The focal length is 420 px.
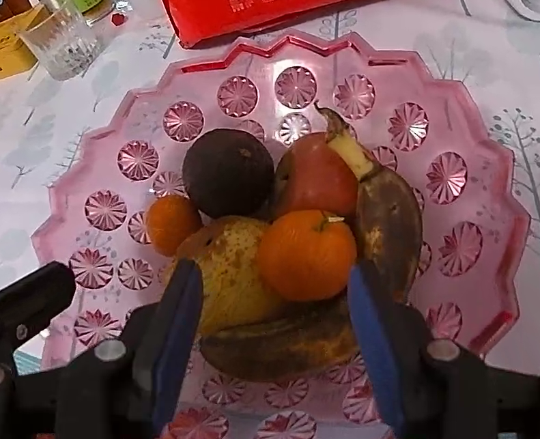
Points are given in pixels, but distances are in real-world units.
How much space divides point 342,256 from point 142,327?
11.3 cm

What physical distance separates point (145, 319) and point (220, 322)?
0.122m

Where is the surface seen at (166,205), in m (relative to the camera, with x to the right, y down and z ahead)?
(-0.063, -0.008, 0.250)

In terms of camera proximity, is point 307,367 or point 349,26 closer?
point 307,367

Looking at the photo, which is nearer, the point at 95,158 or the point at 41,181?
the point at 95,158

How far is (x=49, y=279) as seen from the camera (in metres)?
0.131

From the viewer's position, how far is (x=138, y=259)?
266mm

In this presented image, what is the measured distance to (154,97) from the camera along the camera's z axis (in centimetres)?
28.2

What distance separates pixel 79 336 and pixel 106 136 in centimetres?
13.9

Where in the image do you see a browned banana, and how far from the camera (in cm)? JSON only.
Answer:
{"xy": [386, 217], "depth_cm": 19.2}

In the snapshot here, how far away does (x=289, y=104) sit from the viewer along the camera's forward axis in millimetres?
282

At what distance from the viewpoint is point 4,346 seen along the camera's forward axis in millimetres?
97

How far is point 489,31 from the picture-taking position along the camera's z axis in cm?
31.1

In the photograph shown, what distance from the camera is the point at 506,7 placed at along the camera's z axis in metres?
0.319

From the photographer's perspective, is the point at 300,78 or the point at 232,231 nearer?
the point at 232,231

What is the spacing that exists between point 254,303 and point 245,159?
0.247 feet

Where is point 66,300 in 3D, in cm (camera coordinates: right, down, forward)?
(-7.4, 3.2, 13.9)

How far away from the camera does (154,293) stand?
25.7 cm
